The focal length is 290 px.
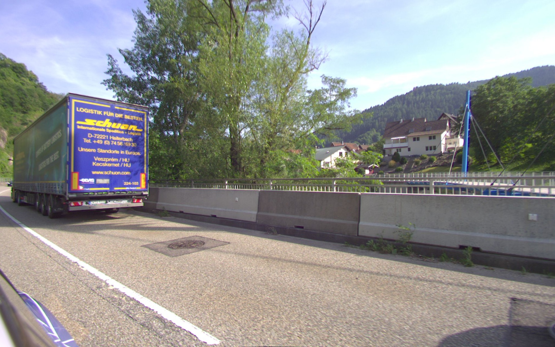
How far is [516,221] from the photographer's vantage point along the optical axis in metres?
4.56

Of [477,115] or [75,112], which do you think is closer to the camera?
[75,112]

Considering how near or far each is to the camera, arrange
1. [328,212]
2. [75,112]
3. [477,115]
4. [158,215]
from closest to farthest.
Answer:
[328,212] → [75,112] → [158,215] → [477,115]

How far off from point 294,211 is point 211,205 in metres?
3.41

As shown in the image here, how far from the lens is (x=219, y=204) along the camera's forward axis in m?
9.33

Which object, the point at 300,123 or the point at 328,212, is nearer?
the point at 328,212

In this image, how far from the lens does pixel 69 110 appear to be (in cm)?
884

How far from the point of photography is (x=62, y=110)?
9.55m

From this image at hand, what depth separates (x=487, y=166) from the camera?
61374 millimetres

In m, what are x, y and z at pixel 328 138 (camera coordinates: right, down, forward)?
(3.23, -1.96, 16.80)

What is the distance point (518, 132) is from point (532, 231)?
213 ft

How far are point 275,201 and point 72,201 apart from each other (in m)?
6.87

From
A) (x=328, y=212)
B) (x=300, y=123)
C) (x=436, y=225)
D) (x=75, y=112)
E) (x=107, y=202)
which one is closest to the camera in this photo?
(x=436, y=225)

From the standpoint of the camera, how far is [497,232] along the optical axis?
15.3 feet

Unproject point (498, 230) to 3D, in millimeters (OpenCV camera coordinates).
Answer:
(3675, 917, 4707)

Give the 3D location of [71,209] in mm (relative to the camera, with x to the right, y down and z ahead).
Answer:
(-6929, 1244, 9912)

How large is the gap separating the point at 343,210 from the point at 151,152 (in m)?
6.96

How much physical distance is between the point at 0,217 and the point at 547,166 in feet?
240

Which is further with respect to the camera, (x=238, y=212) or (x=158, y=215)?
(x=158, y=215)

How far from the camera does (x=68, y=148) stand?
349 inches

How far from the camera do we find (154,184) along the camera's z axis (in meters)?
9.98

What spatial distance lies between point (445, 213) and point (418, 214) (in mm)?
446

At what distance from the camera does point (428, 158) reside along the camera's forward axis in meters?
76.1
